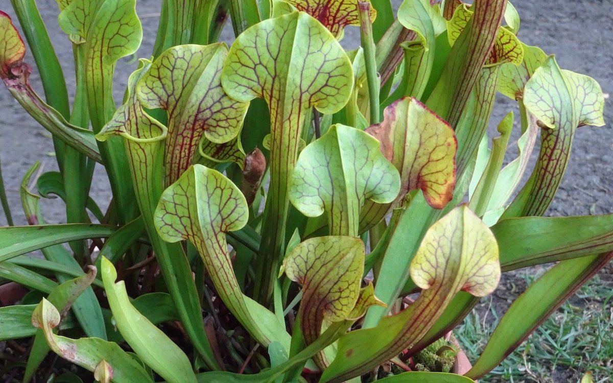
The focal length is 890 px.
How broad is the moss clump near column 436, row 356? around 32 millimetres
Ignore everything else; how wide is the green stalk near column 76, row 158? around 21 millimetres
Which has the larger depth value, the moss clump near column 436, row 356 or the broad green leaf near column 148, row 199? the moss clump
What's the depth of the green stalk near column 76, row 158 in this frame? around 915 millimetres
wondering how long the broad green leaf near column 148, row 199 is around 263 millimetres
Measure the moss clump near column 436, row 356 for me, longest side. around 48 millimetres
